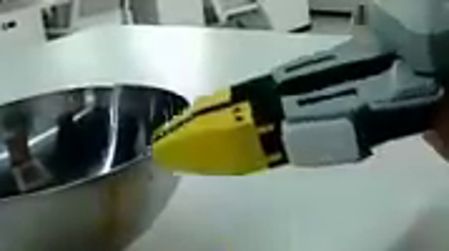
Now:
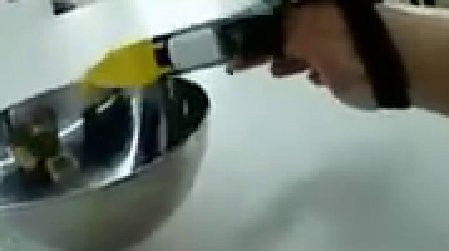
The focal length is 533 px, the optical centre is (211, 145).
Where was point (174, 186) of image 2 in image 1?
[147, 203]
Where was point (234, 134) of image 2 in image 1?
hidden
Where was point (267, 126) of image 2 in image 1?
hidden
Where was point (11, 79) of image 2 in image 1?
out of view
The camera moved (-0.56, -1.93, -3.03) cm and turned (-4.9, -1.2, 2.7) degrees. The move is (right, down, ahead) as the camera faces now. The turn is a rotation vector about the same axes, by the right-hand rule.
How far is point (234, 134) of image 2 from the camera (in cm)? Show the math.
In image 1: hidden, so can't triangulate
Depth ≈ 52.9 cm
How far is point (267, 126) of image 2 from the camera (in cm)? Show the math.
In image 1: hidden, so can't triangulate
Depth ≈ 52.9 cm
